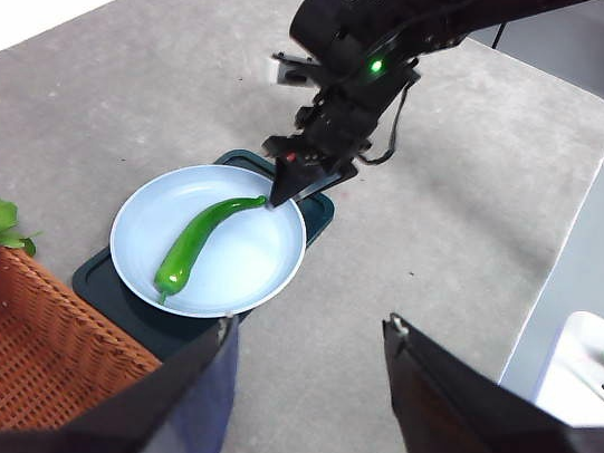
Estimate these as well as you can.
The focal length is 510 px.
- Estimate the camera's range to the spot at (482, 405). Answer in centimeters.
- about 8.4 cm
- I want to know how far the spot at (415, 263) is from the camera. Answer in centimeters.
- about 58.1 cm
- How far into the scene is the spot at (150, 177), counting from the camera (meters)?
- about 0.624 m
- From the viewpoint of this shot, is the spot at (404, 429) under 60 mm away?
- no
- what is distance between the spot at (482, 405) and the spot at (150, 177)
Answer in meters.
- about 0.588 m
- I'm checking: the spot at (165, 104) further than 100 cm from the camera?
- no
